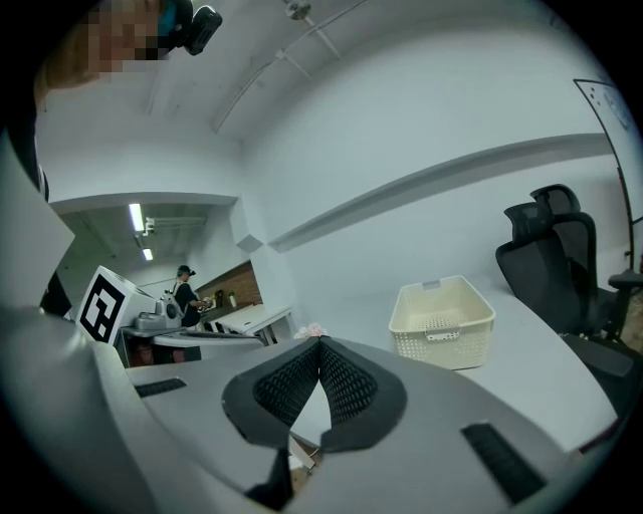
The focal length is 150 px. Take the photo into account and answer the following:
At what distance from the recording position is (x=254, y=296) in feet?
7.39

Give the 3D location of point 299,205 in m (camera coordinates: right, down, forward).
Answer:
(-0.210, -0.498, 1.343)

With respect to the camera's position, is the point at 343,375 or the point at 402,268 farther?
the point at 402,268

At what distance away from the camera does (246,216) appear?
155.0 centimetres

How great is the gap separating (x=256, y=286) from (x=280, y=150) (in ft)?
6.07

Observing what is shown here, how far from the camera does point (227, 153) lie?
1.55m

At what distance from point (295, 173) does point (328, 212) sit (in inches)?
20.41

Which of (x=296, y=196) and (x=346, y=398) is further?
(x=296, y=196)

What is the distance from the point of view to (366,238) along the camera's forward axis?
122.2 centimetres

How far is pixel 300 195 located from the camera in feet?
4.34

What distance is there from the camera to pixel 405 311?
550 mm

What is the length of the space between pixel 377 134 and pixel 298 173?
750 mm

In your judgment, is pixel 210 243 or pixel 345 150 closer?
pixel 345 150

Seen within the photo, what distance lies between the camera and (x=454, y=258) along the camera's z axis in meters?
0.88

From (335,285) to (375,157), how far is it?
1.14 meters

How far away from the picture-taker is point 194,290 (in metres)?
4.00

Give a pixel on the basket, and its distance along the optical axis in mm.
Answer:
(442,318), 482 mm

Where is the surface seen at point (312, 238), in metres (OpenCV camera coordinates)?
(-0.098, -0.209, 1.498)
